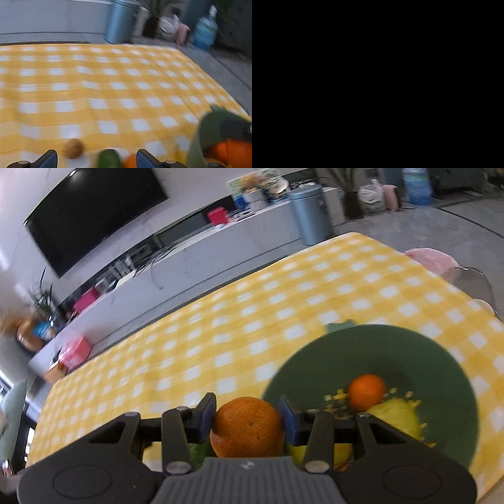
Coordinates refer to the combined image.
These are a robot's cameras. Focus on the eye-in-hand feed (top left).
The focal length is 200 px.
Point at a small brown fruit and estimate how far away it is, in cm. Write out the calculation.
Pixel: (74, 148)
Edge pixels: (64, 154), (82, 143)
Apparent size = √((82 − 64)² + (154 − 143)²) = 21 px
Real size ≈ 2.9 cm
Distance = focal length × real size ÷ apparent size = 200 × 2.9 ÷ 21 = 27.6 cm
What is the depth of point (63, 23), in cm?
158.7
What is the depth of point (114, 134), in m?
0.313
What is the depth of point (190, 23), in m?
2.278
